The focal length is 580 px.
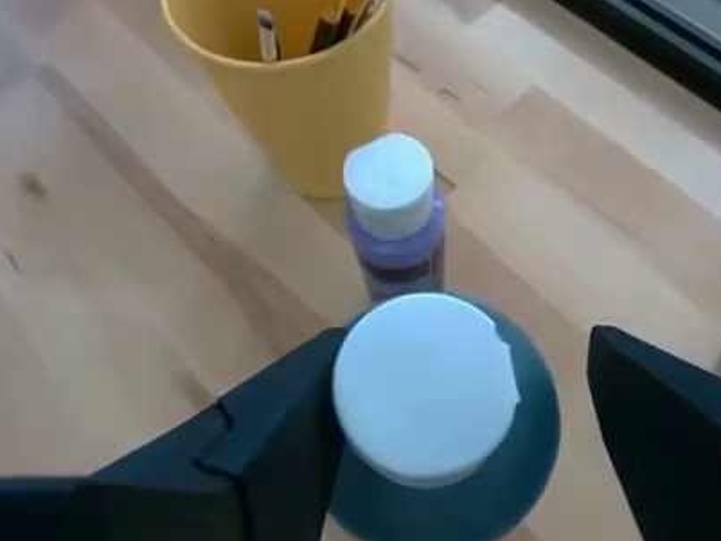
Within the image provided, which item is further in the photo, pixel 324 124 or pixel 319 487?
pixel 324 124

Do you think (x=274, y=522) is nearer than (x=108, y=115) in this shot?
Yes

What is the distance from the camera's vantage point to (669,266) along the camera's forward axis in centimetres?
25.0

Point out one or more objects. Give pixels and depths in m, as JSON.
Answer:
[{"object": "table", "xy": [72, 281], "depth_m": 0.287}, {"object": "blue bottle", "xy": [427, 410], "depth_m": 0.082}]

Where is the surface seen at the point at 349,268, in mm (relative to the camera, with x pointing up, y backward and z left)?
(1, -271, 4)

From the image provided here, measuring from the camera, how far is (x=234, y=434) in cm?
6.9

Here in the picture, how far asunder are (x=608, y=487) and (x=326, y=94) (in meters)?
0.182

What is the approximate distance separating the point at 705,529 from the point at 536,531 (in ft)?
0.546

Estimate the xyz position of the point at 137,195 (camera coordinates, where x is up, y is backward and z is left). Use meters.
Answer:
(0.037, -0.301, 0.109)

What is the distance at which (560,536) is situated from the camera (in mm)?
215

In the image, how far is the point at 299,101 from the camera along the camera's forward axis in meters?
0.205

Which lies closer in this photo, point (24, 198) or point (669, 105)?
point (669, 105)

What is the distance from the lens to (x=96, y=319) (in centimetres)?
27.7

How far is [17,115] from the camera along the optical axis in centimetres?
33.2

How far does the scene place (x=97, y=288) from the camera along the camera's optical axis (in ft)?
0.930

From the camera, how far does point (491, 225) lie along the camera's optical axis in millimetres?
269

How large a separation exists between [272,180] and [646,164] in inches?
7.23

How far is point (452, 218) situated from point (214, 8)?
0.132 metres
